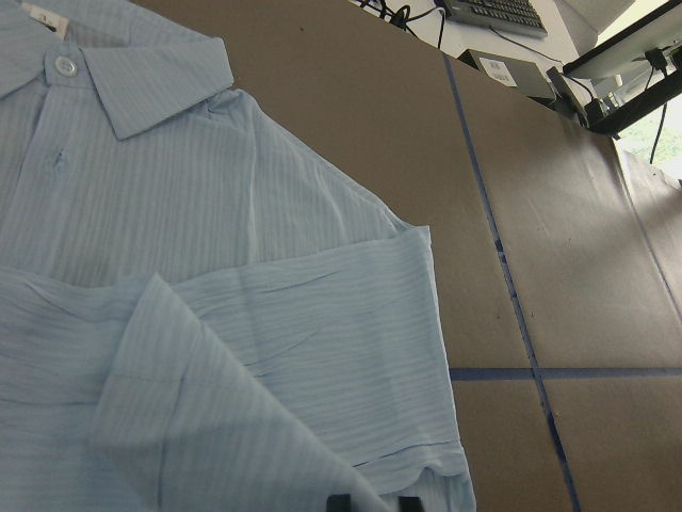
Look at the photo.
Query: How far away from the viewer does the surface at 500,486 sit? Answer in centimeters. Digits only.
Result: 36.8
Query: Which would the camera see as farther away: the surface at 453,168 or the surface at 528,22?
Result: surface at 528,22
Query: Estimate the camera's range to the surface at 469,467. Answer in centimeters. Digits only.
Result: 35.9
